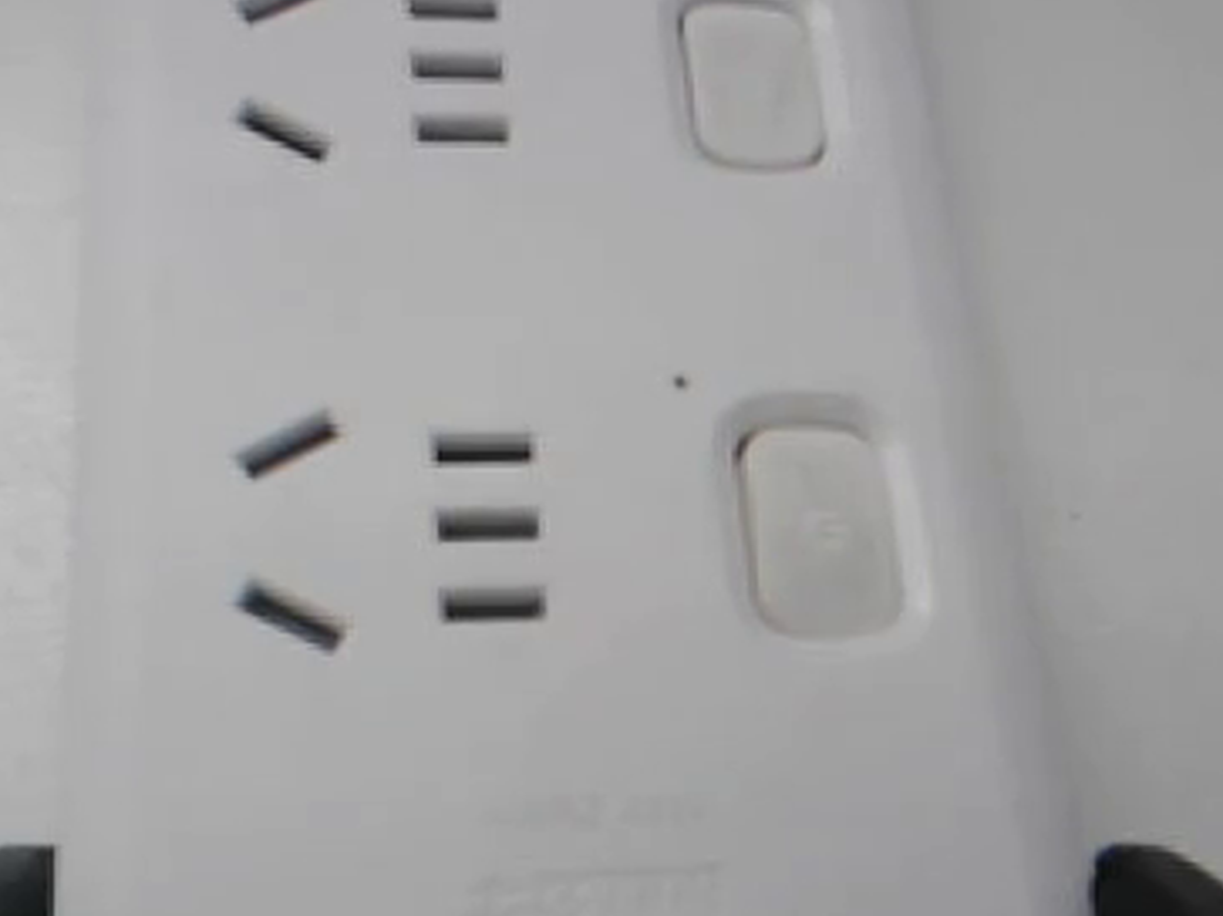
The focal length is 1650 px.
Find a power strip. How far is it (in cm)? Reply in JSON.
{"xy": [571, 867], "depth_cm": 11.5}
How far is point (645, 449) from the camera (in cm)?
12.8
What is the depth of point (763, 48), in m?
0.144
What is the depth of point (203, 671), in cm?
11.7
